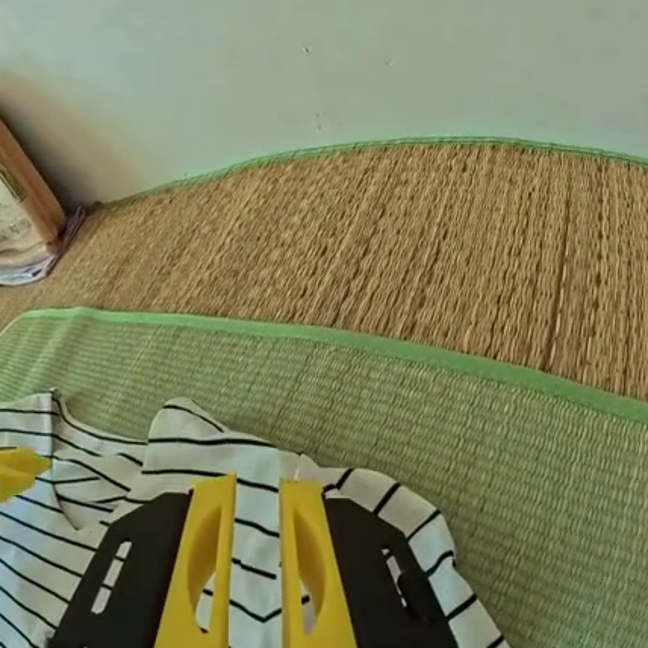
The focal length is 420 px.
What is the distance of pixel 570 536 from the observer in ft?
0.619

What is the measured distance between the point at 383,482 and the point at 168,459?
6.46 inches

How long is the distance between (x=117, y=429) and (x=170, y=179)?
453 millimetres

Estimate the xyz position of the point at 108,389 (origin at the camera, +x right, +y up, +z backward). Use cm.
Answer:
(-22.1, -5.6, -40.2)

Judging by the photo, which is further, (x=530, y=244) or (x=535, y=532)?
(x=530, y=244)

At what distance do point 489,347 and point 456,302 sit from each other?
0.152 ft

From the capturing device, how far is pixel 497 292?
310 millimetres

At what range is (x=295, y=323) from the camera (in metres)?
0.359

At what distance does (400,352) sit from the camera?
30.0cm

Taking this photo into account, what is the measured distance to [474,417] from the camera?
0.831ft

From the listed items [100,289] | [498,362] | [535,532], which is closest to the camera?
[535,532]

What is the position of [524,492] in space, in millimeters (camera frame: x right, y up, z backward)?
(115, -83, -212)

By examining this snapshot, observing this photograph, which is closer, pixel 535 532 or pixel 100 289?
pixel 535 532

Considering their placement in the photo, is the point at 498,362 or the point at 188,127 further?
the point at 188,127

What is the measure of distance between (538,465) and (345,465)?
11.8 centimetres

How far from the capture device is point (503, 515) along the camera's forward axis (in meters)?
0.208

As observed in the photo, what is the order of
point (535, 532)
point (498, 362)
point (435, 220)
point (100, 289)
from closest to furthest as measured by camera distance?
1. point (535, 532)
2. point (498, 362)
3. point (435, 220)
4. point (100, 289)

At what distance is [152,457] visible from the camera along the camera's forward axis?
30.1cm

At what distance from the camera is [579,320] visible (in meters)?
0.275

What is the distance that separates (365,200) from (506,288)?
17.6cm

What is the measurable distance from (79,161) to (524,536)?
31.99 inches

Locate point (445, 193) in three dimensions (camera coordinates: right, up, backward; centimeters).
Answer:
(11.1, 12.5, -39.9)

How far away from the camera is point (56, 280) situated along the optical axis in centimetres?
66.1
